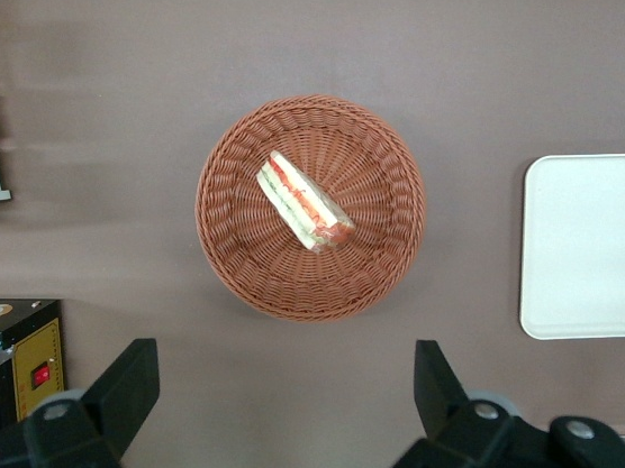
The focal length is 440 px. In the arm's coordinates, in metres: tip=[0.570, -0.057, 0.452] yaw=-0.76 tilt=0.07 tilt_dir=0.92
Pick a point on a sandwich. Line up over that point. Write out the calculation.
Sandwich: at (302, 204)
Spot straight below the gripper: (312, 224)
Gap right in the image ≈ -0.011 m
Gap up in the image ≈ 0.021 m
Image right, in the arm's axes = (cos(yaw), sin(yaw)) = (cos(-0.76), sin(-0.76)) = (0.725, -0.689)
Image up, in the arm's axes = (-sin(yaw), cos(yaw)) = (0.689, 0.725)
Move = gap right * image right + gap up * image up = -0.011 * (0.725, -0.689) + 0.021 * (0.689, 0.725) = (0.006, 0.023) m
New position = tip + move = (0.570, -0.057) + (0.006, 0.023) = (0.576, -0.034) m
Length of the move = sqrt(0.006^2 + 0.023^2) = 0.024 m
Already lined up (within 0.02 m)? 0.024 >= 0.02, so no
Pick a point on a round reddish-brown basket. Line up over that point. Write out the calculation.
Round reddish-brown basket: at (231, 257)
Spot straight below the gripper: (312, 224)
Gap right in the image ≈ -0.113 m
Gap up in the image ≈ -0.055 m
Image right, in the arm's axes = (cos(yaw), sin(yaw)) = (cos(-0.76), sin(-0.76)) = (0.725, -0.689)
Image up, in the arm's axes = (-sin(yaw), cos(yaw)) = (0.689, 0.725)
Move = gap right * image right + gap up * image up = -0.113 * (0.725, -0.689) + (-0.055) * (0.689, 0.725) = (-0.120, 0.038) m
New position = tip + move = (0.570, -0.057) + (-0.120, 0.038) = (0.450, -0.019) m
Length of the move = sqrt((-0.120)^2 + 0.038^2) = 0.126 m
Already lined up (within 0.02 m)? 0.126 >= 0.02, so no
